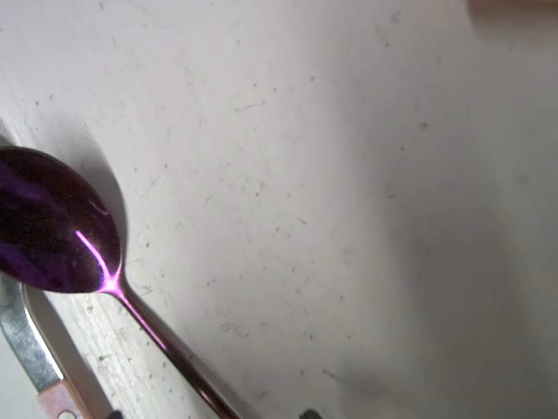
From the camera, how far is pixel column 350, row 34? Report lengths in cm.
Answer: 12.9
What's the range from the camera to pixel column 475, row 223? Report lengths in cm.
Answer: 14.3
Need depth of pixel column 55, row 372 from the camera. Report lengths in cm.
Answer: 10.6
